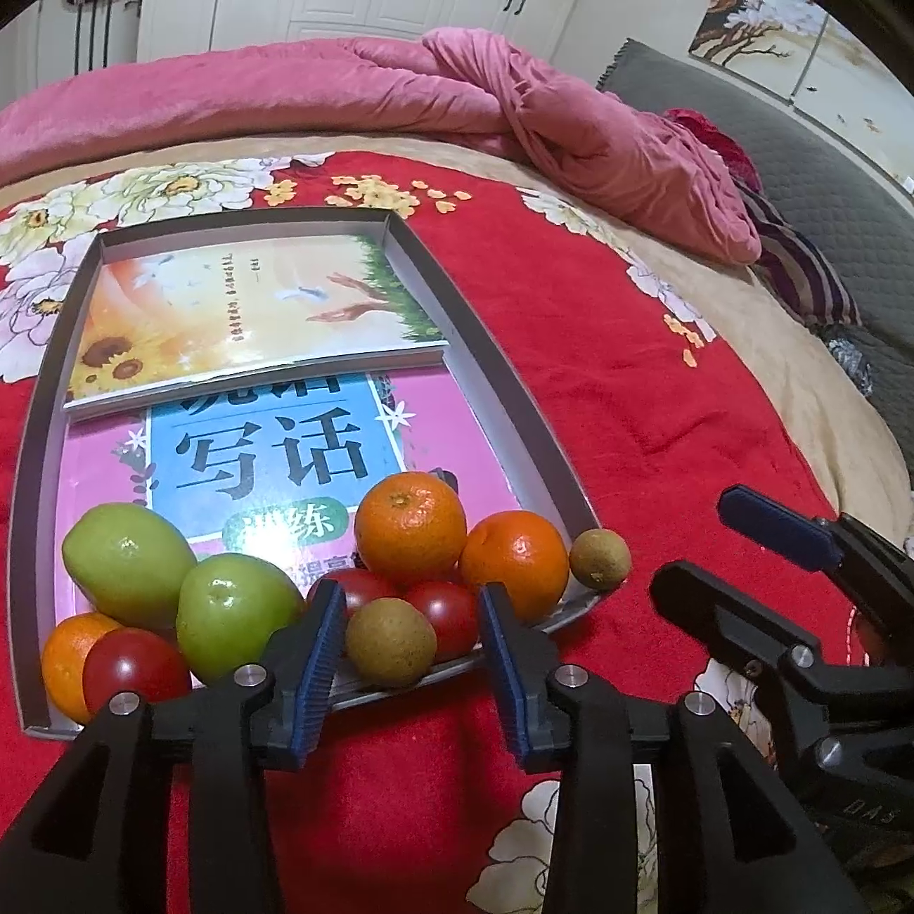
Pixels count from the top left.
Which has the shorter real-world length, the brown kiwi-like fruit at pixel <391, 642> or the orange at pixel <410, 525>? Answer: The brown kiwi-like fruit
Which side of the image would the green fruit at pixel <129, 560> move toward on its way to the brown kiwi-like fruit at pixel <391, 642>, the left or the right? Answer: Right
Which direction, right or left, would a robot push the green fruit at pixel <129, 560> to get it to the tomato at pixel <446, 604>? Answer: Right
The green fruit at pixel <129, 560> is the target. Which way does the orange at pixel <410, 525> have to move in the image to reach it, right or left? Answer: Left
